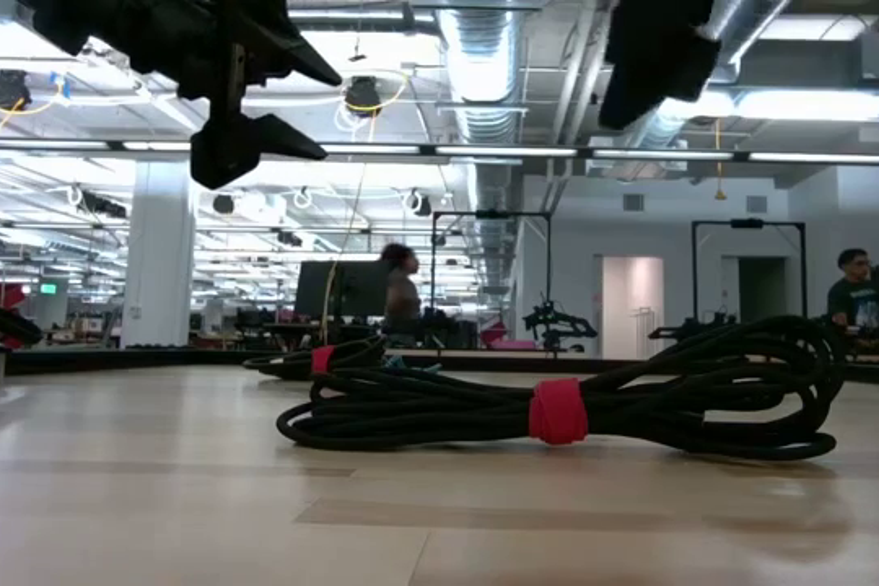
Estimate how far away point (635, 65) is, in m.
0.254
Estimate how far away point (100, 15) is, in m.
0.370
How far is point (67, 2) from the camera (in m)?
0.373
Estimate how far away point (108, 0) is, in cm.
36.6
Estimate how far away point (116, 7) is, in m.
0.367
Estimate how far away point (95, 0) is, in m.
0.367
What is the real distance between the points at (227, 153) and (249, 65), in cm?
8.6
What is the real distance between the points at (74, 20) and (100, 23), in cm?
2.8
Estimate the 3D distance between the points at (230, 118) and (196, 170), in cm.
5.0
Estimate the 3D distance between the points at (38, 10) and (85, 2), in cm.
3.8
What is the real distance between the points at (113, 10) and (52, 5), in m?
0.050
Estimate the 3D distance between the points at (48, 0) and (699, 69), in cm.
44.1
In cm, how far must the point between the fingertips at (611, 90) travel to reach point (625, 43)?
2.6
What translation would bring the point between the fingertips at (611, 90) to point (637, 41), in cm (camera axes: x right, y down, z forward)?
0.4, -0.8, -2.6
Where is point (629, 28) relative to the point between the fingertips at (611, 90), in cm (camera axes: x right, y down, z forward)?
0.1, -1.4, -2.5
